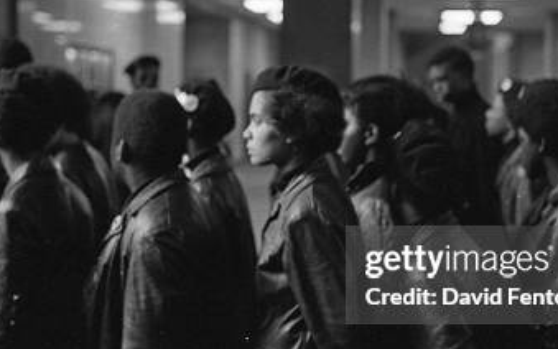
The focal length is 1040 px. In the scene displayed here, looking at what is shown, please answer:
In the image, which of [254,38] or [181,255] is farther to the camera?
[254,38]

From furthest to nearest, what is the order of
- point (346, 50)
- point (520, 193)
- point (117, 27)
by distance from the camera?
point (117, 27)
point (346, 50)
point (520, 193)

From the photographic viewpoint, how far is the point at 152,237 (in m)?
2.61

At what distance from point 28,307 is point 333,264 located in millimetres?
921

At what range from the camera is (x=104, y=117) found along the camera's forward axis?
18.8 ft

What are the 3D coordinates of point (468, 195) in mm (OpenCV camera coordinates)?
(994, 108, 5490)

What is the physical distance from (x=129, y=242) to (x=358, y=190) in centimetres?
87

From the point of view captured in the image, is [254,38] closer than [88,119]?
No

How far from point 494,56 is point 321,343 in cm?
2543

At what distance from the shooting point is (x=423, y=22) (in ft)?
73.0

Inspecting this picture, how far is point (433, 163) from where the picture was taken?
306cm

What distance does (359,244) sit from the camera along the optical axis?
285 centimetres

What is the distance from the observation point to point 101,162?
4.70 meters

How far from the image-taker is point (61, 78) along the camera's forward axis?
4.12 metres

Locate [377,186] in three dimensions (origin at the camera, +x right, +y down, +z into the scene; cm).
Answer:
(30, 4, 319)

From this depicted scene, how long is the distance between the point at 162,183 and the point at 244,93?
1987 cm

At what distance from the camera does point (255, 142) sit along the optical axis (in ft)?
9.58

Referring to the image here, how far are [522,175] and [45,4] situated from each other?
5.67 m

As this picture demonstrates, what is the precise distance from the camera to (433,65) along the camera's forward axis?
622 centimetres

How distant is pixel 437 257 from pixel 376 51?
11364 mm

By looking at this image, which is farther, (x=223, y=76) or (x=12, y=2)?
(x=223, y=76)

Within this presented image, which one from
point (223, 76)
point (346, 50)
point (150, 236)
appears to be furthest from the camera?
point (223, 76)

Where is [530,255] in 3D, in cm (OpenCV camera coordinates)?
(78, 25, 325)
